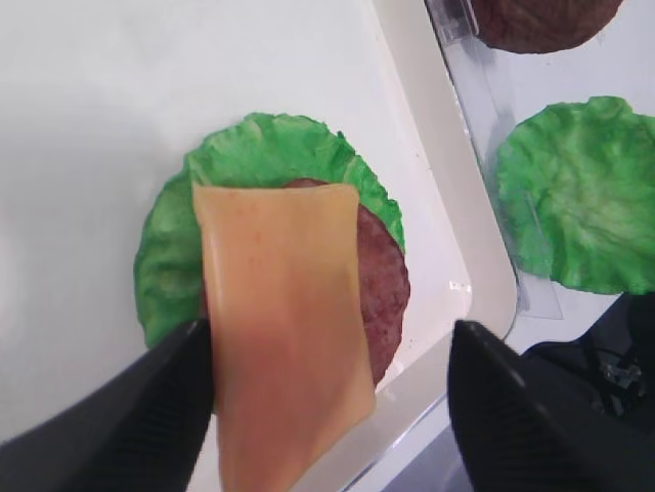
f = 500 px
**Compared to the surface at [253, 151], how much farther from the lens is the surface at [448, 232] (mm)? Roughly is fine. Use a full sentence.**
The surface at [448, 232] is farther from the camera than the surface at [253, 151] by 89mm.

**Estimate depth: the surface at [445, 469]. I need it in mm. Roughly is fine. Use a full sentence.**
The surface at [445, 469] has a depth from the camera of 271mm.

**What distance separates the surface at [408, 429] from the camera (mm)? Roughly is fine. Use a full sentence.**
The surface at [408, 429] lies at roughly 240mm from the camera.

